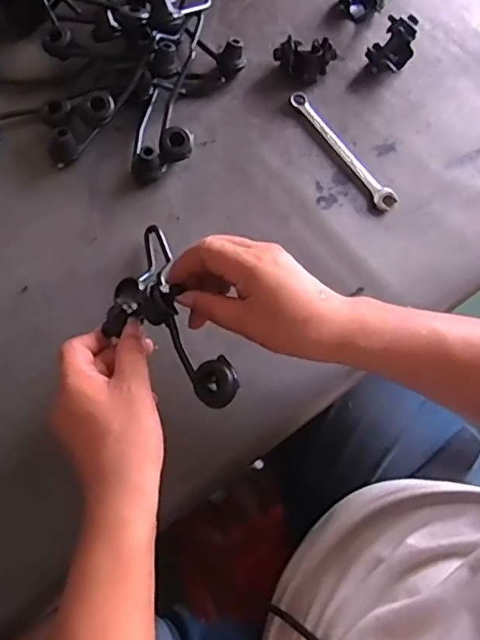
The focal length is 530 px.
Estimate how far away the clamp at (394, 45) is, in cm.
60.1
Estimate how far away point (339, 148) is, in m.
0.56
